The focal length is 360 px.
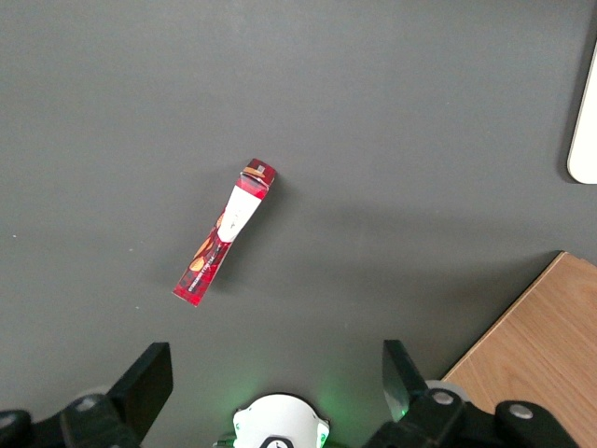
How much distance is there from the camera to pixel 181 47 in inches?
19.77

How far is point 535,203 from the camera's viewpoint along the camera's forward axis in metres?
0.547

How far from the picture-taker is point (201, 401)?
27.87 inches

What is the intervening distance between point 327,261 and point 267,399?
305 mm

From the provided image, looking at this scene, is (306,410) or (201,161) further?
(306,410)

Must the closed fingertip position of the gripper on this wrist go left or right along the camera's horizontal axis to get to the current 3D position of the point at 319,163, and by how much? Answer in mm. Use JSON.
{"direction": "right", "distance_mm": 40}

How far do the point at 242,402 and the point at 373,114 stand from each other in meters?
0.580

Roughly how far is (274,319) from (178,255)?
0.199 m

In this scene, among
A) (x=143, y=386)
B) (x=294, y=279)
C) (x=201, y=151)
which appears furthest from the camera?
(x=294, y=279)

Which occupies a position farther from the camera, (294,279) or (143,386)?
(294,279)

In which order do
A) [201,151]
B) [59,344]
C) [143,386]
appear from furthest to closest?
[59,344] → [201,151] → [143,386]

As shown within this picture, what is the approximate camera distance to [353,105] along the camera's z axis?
0.515 metres

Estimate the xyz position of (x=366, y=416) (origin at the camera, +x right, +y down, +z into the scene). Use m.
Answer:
(0.126, 0.365, 0.699)

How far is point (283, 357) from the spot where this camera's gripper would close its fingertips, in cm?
53.3

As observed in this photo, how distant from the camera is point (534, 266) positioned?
1.905ft

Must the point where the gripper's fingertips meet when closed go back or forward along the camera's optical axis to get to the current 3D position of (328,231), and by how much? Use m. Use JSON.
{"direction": "forward", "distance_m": 0.416}

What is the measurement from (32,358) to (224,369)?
376mm

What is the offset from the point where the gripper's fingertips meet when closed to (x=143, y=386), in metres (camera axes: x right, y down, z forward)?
(-0.041, 0.001, -0.042)

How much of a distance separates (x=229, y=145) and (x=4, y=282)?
487 millimetres

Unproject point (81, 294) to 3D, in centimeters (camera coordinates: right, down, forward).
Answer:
(-39.3, 11.7, 64.3)

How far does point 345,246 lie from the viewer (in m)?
0.586

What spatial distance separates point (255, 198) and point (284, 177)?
0.353 feet

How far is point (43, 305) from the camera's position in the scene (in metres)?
0.654

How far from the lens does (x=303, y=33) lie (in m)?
0.488

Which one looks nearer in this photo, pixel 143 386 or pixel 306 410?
pixel 143 386

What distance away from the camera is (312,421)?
2.234 ft

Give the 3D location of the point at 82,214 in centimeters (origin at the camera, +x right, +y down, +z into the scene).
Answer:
(-36.0, -2.4, 59.3)
